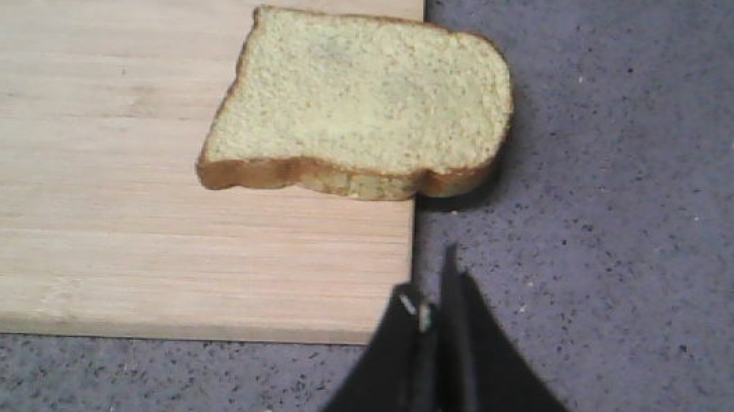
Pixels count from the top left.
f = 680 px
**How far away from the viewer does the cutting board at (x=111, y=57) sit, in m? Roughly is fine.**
Roughly 0.38 m from the viewpoint.

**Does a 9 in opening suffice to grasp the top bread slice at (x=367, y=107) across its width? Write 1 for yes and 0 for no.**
1

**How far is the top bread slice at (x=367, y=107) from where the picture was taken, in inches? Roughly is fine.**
The depth is 13 in.

